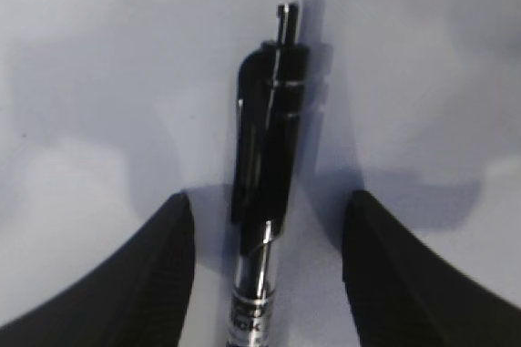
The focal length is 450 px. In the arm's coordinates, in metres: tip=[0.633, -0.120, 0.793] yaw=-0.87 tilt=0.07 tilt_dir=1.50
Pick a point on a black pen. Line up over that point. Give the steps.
Black pen: pixel (271, 74)
Spot straight below the gripper: (266, 205)
Error right in the picture: about 0.002 m
Error up in the picture: about 0.039 m
Picture right, in the arm's axes = (cos(yaw), sin(yaw)) = (cos(-0.87), sin(-0.87)) = (0.645, -0.764)
Picture up, in the arm's axes = (-sin(yaw), cos(yaw)) = (0.764, 0.645)
Move = error right * picture right + error up * picture up = 0.002 * (0.645, -0.764) + 0.039 * (0.764, 0.645) = (0.031, 0.024) m
New position = tip + move = (0.633, -0.120) + (0.031, 0.024) = (0.664, -0.096) m
Length of the move = sqrt(0.031^2 + 0.024^2) = 0.039 m
Lined up before moving (within 0.02 m)? 0.039 >= 0.02, so no
